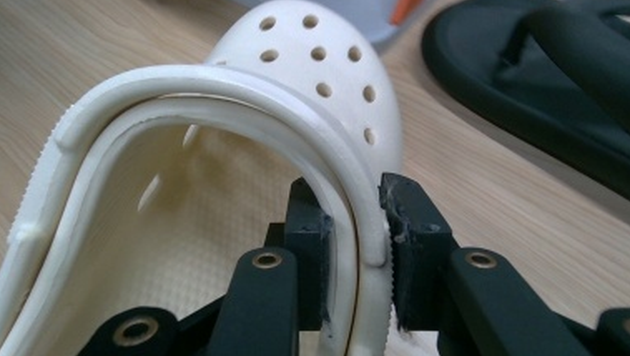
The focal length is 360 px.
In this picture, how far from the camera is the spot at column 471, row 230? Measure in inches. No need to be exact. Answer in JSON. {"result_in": 7}
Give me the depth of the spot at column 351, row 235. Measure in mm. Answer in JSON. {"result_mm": 83}
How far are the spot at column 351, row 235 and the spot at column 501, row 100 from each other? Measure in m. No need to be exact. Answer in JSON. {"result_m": 0.17}
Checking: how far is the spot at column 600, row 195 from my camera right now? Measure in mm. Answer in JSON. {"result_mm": 187}
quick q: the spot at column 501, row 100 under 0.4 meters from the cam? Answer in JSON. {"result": true}
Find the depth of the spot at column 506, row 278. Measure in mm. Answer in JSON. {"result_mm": 64}
